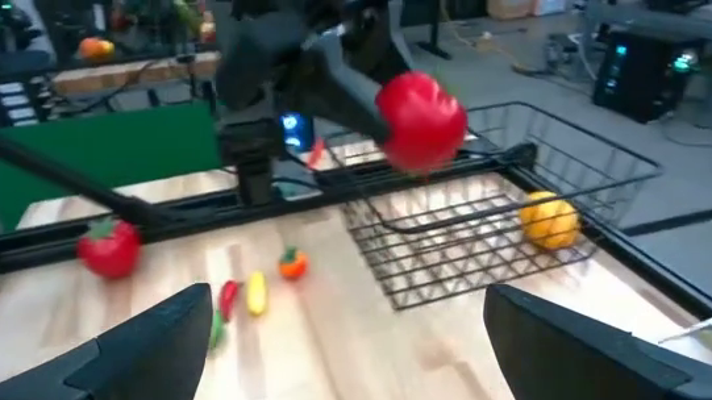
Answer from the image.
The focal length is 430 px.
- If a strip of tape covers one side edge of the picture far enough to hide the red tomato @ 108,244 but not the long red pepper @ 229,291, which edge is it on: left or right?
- Left.
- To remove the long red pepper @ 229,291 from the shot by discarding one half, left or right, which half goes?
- Left.
